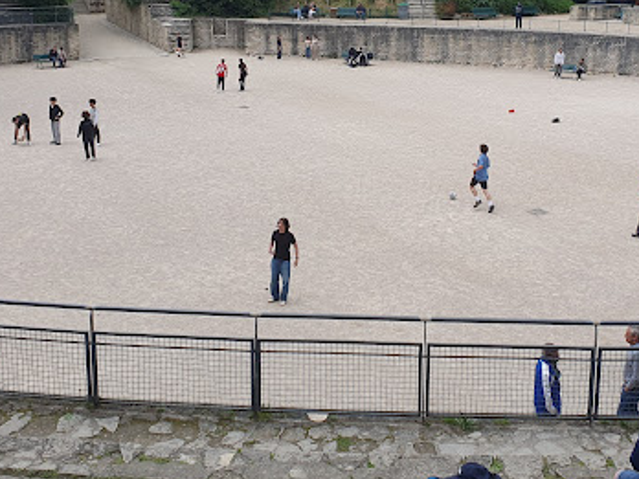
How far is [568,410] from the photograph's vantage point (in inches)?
377

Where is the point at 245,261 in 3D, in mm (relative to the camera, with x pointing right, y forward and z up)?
(-1219, 15354, -356)

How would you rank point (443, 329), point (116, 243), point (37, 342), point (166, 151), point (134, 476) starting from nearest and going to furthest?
point (134, 476) → point (37, 342) → point (443, 329) → point (116, 243) → point (166, 151)

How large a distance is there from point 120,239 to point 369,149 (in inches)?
363

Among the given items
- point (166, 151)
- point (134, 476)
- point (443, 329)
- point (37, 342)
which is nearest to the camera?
point (134, 476)

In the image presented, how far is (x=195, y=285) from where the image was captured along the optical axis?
14.2m

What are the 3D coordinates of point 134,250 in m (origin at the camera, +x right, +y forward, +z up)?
(-3.15, 16.00, -0.18)

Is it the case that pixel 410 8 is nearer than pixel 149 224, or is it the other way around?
pixel 149 224

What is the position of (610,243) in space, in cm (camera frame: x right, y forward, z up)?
(524, 1642, -6)

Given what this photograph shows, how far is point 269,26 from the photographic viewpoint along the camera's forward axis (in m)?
43.8

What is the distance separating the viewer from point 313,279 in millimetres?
14512

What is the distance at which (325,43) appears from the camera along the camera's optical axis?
43.2 m

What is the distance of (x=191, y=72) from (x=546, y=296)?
89.9 feet

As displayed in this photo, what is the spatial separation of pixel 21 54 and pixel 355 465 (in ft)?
123

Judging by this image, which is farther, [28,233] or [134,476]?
[28,233]

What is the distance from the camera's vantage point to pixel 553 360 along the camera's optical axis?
9058mm

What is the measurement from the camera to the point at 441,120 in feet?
92.5

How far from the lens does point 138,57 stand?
43.0 m

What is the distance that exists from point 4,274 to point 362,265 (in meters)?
5.65

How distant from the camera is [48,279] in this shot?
1452 centimetres

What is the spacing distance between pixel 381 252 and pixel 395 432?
7.24 m

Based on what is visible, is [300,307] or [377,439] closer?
[377,439]

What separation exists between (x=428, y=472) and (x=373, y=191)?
12336 mm
